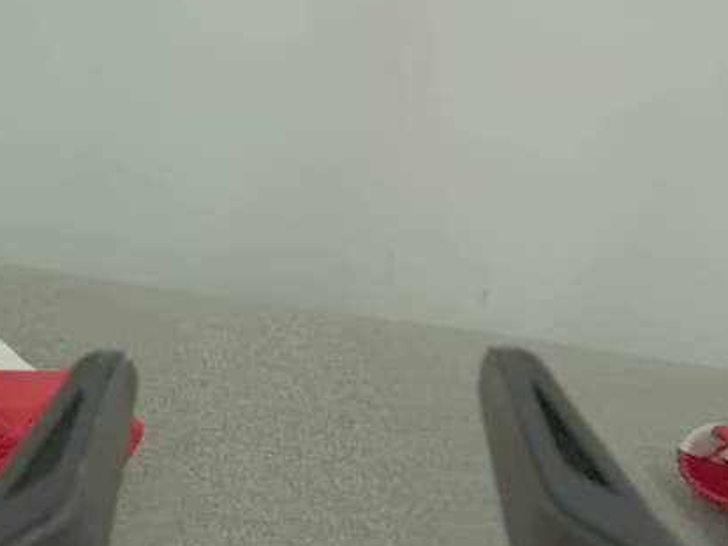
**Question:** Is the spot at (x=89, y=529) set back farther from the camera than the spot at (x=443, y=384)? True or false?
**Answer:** false

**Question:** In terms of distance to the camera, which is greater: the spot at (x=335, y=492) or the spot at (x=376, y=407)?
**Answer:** the spot at (x=376, y=407)

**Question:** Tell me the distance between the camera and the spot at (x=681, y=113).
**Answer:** 692 millimetres

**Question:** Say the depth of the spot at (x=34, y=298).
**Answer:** 386 millimetres

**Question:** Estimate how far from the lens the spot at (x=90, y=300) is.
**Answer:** 399 millimetres

